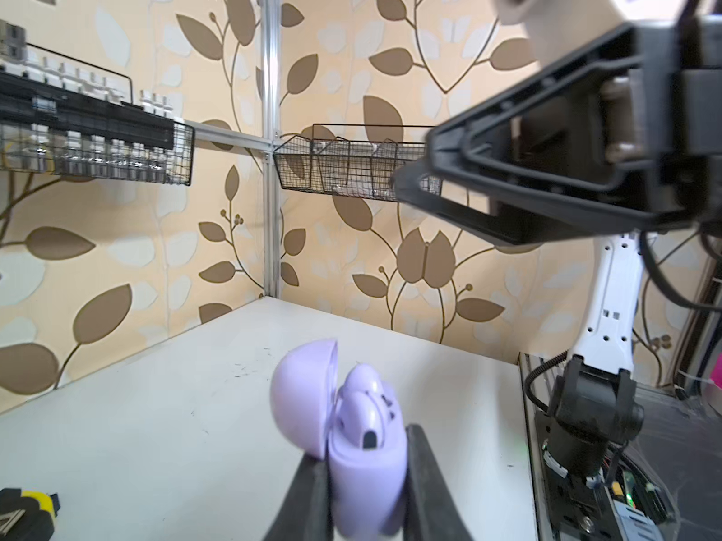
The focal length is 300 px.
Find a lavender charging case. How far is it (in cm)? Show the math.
Position in the image: (344, 425)
Opposite edges: (316, 457), (400, 408)
Apparent size = sqrt((400 - 316)^2 + (457 - 408)^2) = 97 px
Physical size ≈ 2.4 cm
Depth = focal length * physical size / apparent size = 300 * 2.4 / 97 = 7.4 cm
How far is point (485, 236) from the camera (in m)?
0.170
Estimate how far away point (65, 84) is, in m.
0.342
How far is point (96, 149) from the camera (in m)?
0.381
